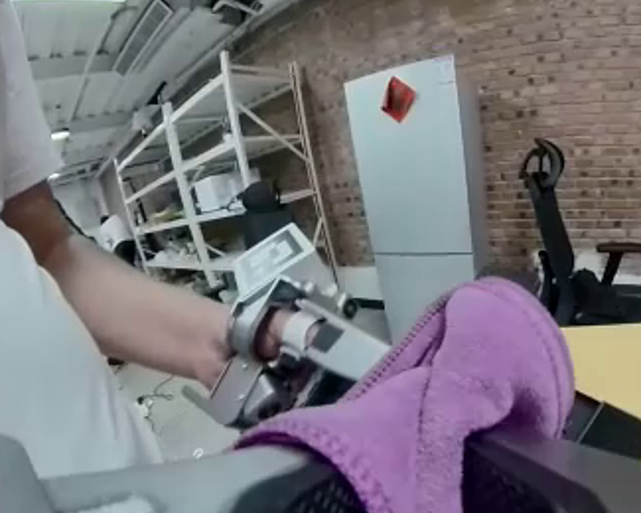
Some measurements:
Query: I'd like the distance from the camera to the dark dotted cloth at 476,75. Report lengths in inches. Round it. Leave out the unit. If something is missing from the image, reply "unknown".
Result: unknown
Query: Give a pixel on any cloth, and its distance along the optical axis in inches. If something is missing from the image, reply "unknown".
Result: 468,360, 3 inches
